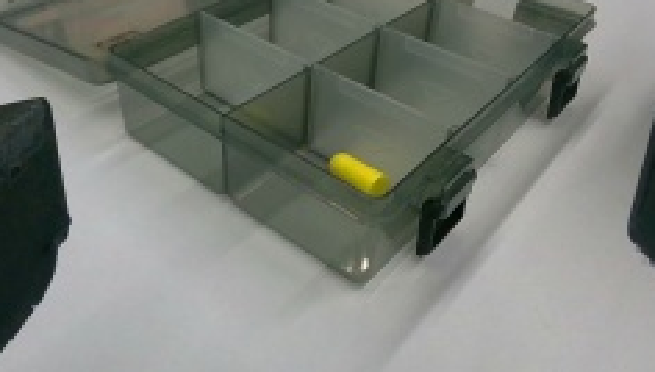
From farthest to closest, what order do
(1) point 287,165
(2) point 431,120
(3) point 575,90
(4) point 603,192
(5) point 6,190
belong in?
(3) point 575,90, (4) point 603,192, (2) point 431,120, (1) point 287,165, (5) point 6,190

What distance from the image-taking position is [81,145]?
0.248 metres

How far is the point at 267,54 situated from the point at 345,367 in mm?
128

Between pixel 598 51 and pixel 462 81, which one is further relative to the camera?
pixel 598 51

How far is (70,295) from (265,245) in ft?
0.217

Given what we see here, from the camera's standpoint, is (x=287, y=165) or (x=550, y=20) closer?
(x=287, y=165)

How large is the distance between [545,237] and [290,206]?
0.100 metres

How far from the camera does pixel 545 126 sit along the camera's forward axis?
0.955 feet

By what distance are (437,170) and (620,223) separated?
9.4cm

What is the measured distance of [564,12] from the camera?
11.88 inches

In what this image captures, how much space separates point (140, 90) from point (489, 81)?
13.8 centimetres

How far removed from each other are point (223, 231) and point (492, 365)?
0.331ft

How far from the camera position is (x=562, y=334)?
20.0 cm

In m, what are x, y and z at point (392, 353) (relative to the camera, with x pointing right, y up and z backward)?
(0.020, -0.051, -0.189)

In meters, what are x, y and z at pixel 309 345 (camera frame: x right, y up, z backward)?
(-0.006, -0.049, -0.188)

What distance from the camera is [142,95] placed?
223 mm

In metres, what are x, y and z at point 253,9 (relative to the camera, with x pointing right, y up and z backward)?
(-0.036, 0.085, -0.285)

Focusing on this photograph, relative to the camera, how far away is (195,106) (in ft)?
0.682

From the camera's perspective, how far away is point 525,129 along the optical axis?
0.943 feet

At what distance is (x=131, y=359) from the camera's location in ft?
0.585

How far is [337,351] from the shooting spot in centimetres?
18.7

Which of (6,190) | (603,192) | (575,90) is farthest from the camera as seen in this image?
(575,90)

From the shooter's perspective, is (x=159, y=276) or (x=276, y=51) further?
(x=276, y=51)
